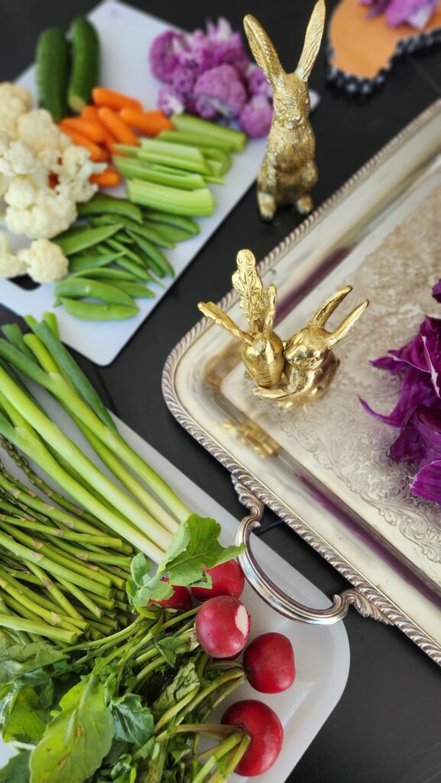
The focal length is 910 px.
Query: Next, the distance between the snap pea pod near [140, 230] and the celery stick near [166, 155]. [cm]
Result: 7.0
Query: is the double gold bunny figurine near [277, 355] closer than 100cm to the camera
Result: yes
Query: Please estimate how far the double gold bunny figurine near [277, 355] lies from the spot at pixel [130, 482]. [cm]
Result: 15.1
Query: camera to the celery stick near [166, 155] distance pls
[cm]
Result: 75.4
